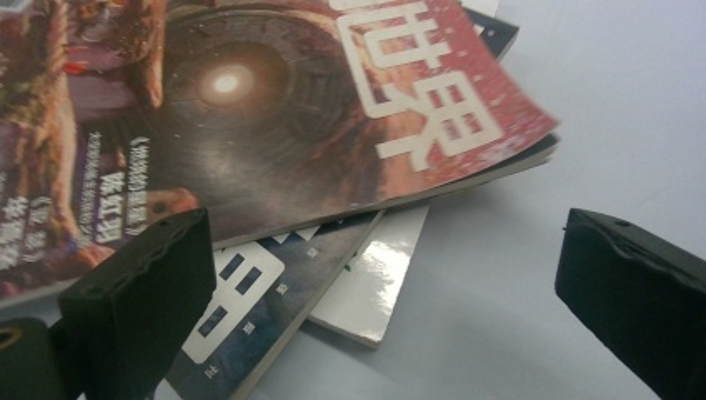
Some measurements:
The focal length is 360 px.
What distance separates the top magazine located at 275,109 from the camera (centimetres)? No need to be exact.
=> 14 centimetres
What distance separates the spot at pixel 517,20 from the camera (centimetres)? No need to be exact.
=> 19 centimetres
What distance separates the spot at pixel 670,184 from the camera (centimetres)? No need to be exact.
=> 15 centimetres
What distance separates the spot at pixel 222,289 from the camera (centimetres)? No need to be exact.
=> 11 centimetres
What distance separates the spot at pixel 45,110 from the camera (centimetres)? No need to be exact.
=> 14 centimetres
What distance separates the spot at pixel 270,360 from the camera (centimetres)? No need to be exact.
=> 10 centimetres
